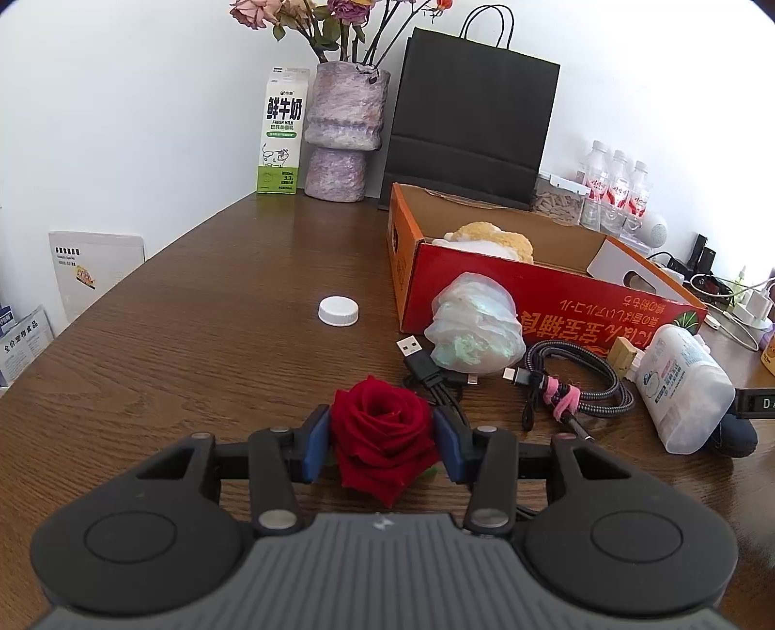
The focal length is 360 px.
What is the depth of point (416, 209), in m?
0.437
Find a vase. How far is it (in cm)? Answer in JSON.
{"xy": [345, 117], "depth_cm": 49.8}
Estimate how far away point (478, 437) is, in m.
0.105
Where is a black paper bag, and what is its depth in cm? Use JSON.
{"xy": [472, 117], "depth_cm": 50.5}
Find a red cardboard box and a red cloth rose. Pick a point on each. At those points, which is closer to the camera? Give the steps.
Red cardboard box: pixel (561, 303), depth ≈ 25.4 cm
Red cloth rose: pixel (380, 423), depth ≈ 12.7 cm
Comparison: 12.7 < 25.4
Closer to the camera: red cloth rose
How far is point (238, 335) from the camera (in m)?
0.235
